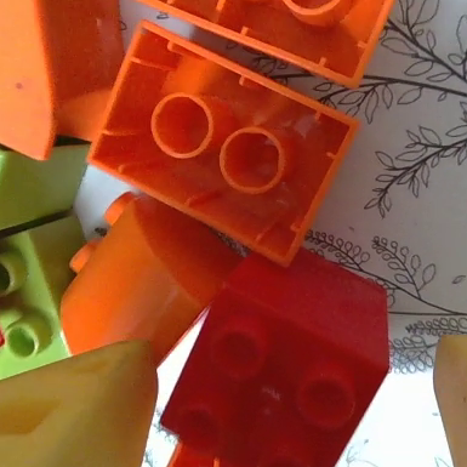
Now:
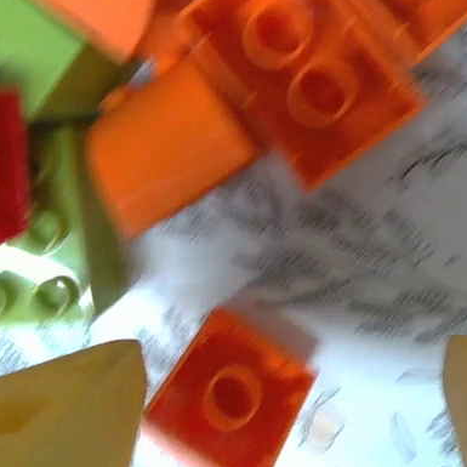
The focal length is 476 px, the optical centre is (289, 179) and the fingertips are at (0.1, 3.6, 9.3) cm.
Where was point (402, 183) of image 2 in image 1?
[381, 207]
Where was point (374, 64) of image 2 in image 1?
[300, 103]
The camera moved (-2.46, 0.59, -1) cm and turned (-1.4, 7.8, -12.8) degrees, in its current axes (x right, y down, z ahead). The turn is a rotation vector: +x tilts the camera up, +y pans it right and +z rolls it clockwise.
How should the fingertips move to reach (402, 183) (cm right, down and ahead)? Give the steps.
Match in image 1: (381, 207)
Lens distortion: small
Corrected for the turn = (381, 207) rotated by (1.4, -7.8, 12.8) degrees = (309, 207)
Parallax in x = 309 − 402 = -93 px
Pixels from centre = 309 − 289 = 20 px
Depth = (focal length × move right − pixels from centre × move ahead) / parallax = (476 × (-2.46) − 20 × (-1)) / (-93) = (-1170.96 − (-20)) / (-93) = -1150.96 / (-93) = 12.4 cm
Right of the camera = (x − centre x) × depth / focal length = (402 − 289) × 12.4 / 476 = 2.9 cm
Down from the camera = (y − centre y) × depth / focal length = (183 − 179) × 12.4 / 476 = 0.1 cm
Offset = (right, down, depth) − fingertips = (2.9, 0.1, 12.4) − (0.1, 3.6, 9.3) = (2.8, -3.5, 3.1) cm
Between the fingers? no
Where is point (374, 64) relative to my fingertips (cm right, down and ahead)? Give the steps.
Match in image 1: (300, 103)
Lens distortion: small
Corrected for the turn = (300, 103) rotated by (1.4, -7.8, 12.8) degrees = (253, 88)
Parallax in x = 253 − 374 = -121 px
Pixels from centre = 253 − 289 = -36 px
Depth = (focal length × move right − pixels from centre × move ahead) / parallax = (476 × (-2.46) − (-36) × (-1)) / (-121) = (-1170.96 − 36) / (-121) = -1206.96 / (-121) = 10.0 cm
Right of the camera = (x − centre x) × depth / focal length = (374 − 289) × 10.0 / 476 = 1.8 cm
Down from the camera = (y − centre y) × depth / focal length = (64 − 179) × 10.0 / 476 = -2.4 cm
Offset = (right, down, depth) − fingertips = (1.8, -2.4, 10.0) − (0.1, 3.6, 9.3) = (1.7, -6.0, 0.7) cm
Between the fingers? no
